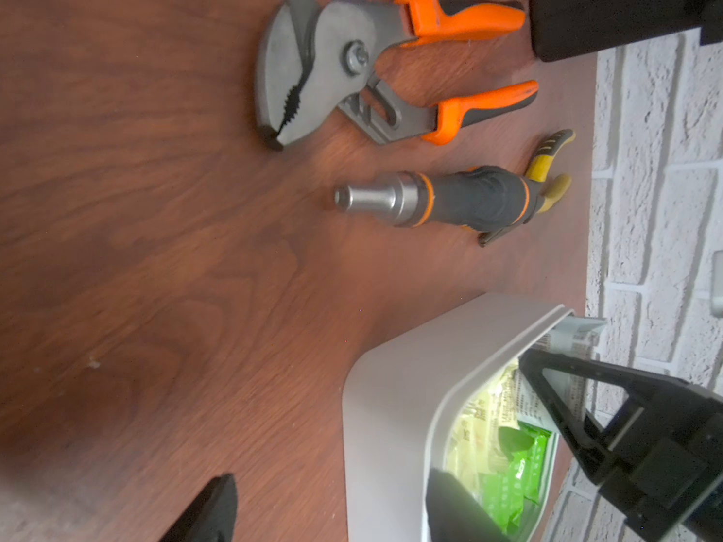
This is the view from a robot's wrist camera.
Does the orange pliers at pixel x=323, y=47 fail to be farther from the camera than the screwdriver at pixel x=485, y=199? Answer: yes
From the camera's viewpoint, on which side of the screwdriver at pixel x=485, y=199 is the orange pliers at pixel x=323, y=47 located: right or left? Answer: left
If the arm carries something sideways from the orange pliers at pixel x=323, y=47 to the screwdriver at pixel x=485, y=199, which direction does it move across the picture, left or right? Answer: right
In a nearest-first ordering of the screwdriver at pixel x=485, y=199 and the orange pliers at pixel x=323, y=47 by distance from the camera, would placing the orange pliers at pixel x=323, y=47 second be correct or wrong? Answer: wrong
